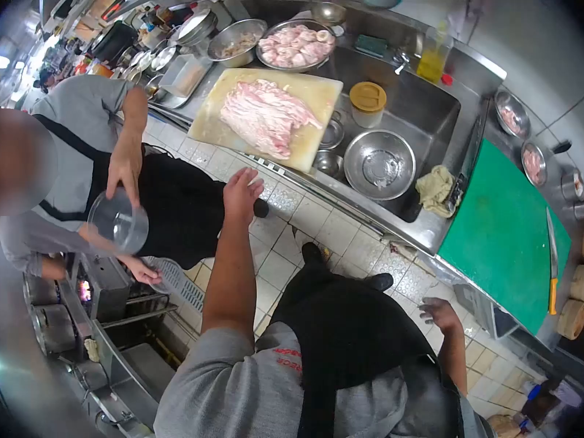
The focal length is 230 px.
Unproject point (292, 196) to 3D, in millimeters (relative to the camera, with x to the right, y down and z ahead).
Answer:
(3, -143, 1456)

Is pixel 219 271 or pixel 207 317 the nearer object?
pixel 207 317

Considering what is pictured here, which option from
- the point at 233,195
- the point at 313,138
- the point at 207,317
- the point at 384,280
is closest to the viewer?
the point at 207,317

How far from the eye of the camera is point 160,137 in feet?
5.84

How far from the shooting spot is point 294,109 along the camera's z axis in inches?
22.72

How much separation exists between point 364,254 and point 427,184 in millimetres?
872

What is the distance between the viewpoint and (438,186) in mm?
474

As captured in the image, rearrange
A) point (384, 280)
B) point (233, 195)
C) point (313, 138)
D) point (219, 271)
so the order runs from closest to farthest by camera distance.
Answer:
1. point (219, 271)
2. point (233, 195)
3. point (313, 138)
4. point (384, 280)

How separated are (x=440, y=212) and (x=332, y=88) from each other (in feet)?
1.52

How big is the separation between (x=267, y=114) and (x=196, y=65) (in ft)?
1.48

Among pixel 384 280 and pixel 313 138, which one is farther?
pixel 384 280

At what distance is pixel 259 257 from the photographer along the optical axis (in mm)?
1464

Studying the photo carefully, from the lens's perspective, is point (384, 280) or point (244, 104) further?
point (384, 280)

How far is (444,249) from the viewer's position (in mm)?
465

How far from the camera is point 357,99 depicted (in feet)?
2.39

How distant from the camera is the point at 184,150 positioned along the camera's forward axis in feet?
5.61

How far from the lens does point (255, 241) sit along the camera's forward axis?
149.3cm

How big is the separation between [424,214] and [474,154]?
25.6 centimetres

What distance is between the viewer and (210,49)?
65.2cm

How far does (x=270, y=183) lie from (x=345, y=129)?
73.6 cm

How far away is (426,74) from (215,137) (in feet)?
2.35

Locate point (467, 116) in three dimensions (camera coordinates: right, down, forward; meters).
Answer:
(0.548, -0.319, 0.484)

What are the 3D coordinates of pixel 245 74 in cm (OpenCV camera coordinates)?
(-15.8, -49.9, 65.0)
